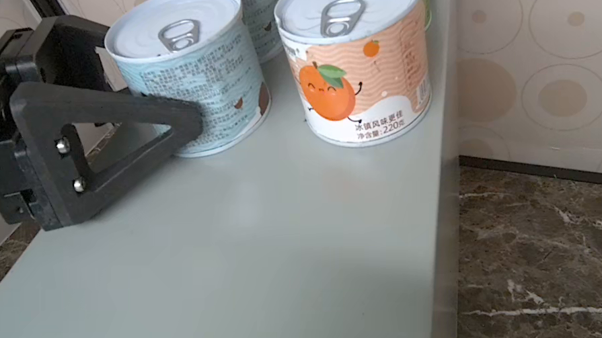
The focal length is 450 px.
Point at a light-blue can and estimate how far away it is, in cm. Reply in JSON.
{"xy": [179, 44], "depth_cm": 22.8}
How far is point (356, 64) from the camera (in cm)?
20.7
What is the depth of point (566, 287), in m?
0.526
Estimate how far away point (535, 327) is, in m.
0.501
